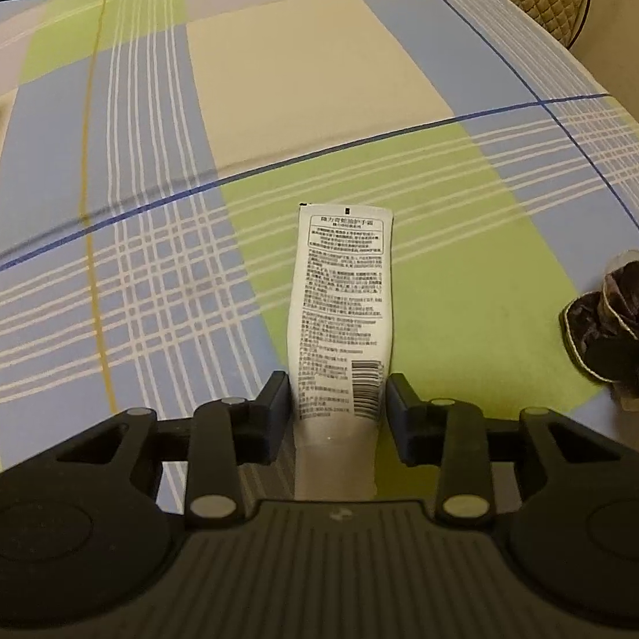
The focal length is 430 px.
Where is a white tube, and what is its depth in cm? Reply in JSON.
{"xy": [340, 322], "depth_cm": 16.4}
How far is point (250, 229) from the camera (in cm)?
19.5
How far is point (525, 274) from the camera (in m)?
0.19
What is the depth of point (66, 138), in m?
0.22
